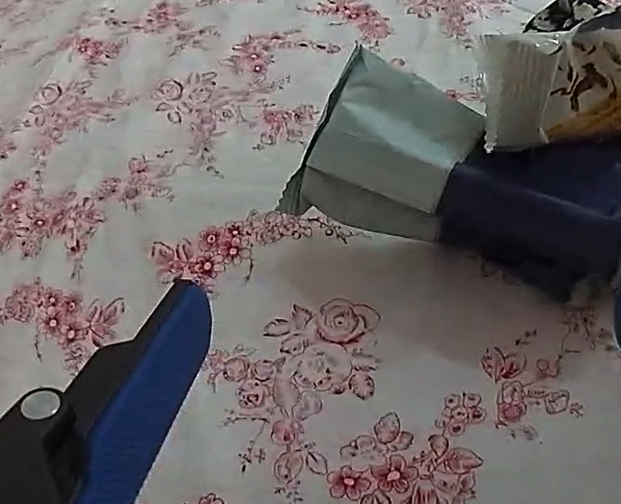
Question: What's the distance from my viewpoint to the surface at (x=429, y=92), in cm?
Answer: 18.6 cm or so.

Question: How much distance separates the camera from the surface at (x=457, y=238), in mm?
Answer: It's 184 mm away.

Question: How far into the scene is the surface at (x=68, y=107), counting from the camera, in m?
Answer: That's 0.286 m.

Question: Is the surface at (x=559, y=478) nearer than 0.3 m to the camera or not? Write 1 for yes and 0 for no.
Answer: 1

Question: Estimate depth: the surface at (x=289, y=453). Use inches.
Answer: I'd estimate 6.4 in.

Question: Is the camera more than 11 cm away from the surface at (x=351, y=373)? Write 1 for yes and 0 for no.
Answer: 1

